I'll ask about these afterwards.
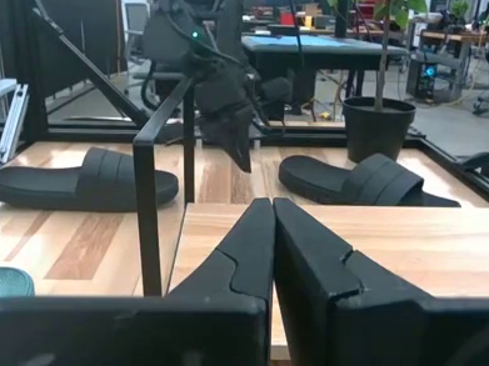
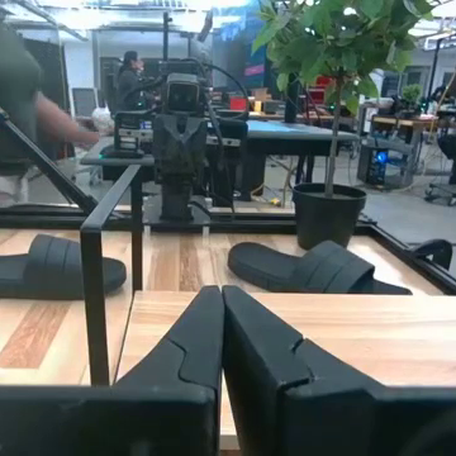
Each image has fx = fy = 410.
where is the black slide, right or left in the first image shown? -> right
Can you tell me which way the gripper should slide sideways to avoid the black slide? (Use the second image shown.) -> left
